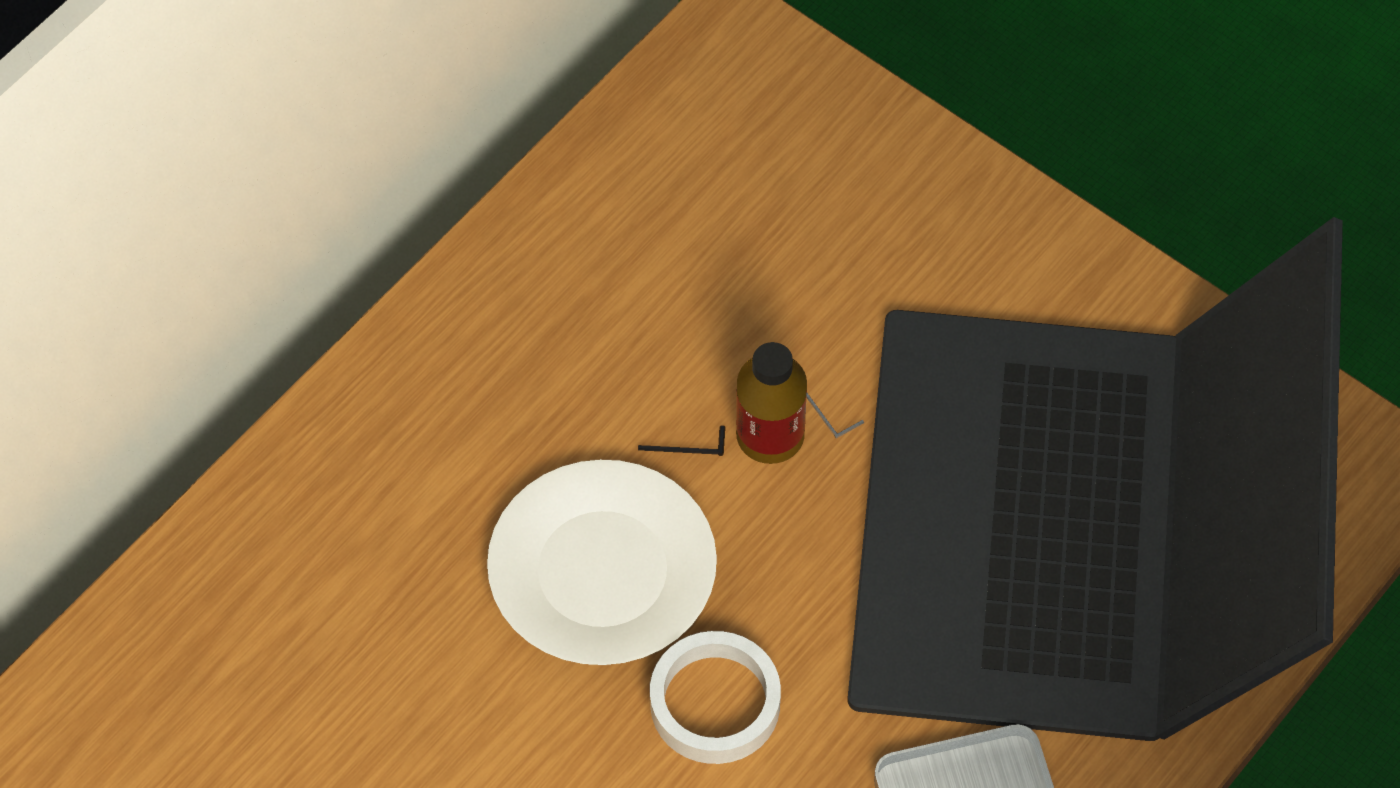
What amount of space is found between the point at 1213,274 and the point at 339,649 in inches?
57.93

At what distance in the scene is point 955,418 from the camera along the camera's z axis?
8.690ft

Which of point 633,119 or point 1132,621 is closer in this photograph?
point 1132,621

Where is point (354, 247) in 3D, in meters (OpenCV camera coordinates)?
(-0.279, -0.118, 2.765)

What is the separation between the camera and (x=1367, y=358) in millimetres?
3686

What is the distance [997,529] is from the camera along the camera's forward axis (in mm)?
2600

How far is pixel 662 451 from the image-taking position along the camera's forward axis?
2646 millimetres

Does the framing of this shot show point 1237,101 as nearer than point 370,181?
No

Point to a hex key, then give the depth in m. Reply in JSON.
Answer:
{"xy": [690, 450], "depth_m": 2.645}

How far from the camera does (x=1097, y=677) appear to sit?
2.539 metres

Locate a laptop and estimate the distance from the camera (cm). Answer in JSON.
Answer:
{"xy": [1103, 511], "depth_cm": 260.7}

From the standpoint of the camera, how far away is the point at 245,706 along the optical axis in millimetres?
2544

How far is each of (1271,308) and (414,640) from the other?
0.687m

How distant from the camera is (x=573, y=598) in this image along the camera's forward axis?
258.3 cm

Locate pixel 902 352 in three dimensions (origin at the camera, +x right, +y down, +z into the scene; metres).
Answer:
(0.158, -0.032, 2.678)

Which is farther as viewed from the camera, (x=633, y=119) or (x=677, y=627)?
(x=633, y=119)

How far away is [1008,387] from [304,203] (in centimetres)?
56.4

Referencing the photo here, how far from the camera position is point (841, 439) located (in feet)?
8.706

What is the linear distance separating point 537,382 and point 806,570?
0.265m
